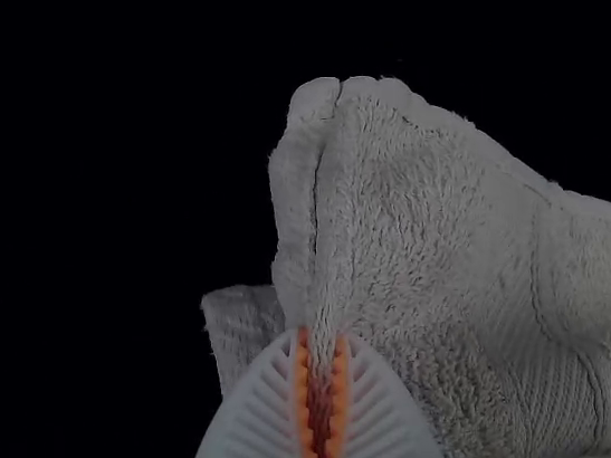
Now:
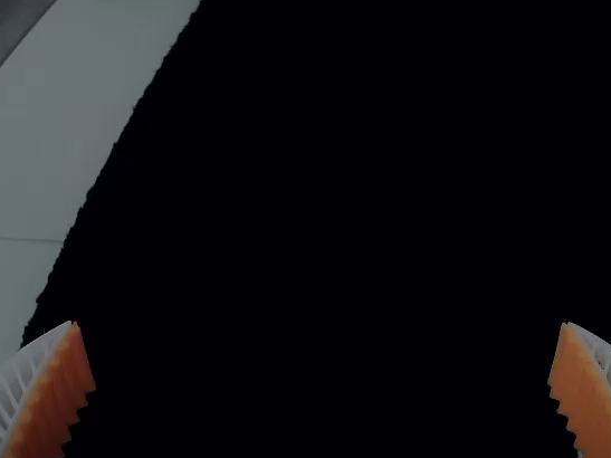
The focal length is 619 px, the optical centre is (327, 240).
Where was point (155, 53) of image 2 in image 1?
out of view
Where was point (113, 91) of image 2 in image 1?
out of view
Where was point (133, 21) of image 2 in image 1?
out of view
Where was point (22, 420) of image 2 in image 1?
on the gripper
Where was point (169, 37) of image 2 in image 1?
out of view
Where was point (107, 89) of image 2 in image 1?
out of view
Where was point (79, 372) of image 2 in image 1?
on the gripper
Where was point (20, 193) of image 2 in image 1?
out of view
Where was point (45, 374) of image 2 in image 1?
on the gripper
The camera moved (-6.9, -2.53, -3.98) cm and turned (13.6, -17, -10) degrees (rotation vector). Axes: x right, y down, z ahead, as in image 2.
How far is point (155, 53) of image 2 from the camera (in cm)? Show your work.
Match in image 1: out of view, so can't triangulate
Depth ≈ 45.8 cm
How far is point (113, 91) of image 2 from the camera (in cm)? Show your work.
Match in image 1: out of view, so can't triangulate
Depth ≈ 43.0 cm
